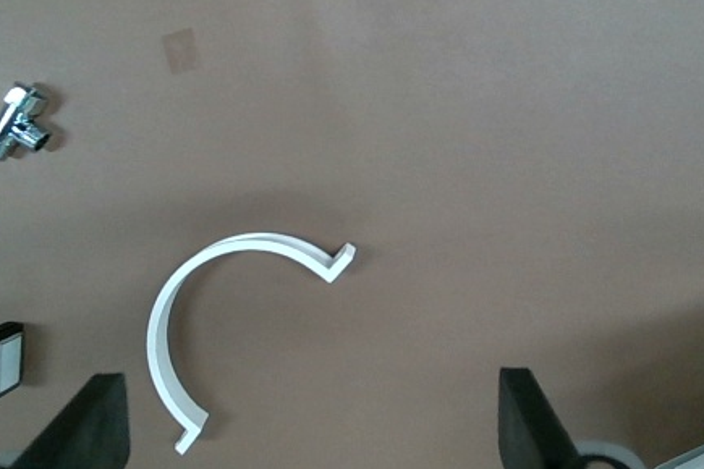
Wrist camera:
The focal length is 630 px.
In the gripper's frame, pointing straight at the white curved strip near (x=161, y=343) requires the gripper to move down.
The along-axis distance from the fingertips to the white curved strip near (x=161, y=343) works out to 29.2 centimetres.
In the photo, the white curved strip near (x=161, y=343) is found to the left of the gripper.
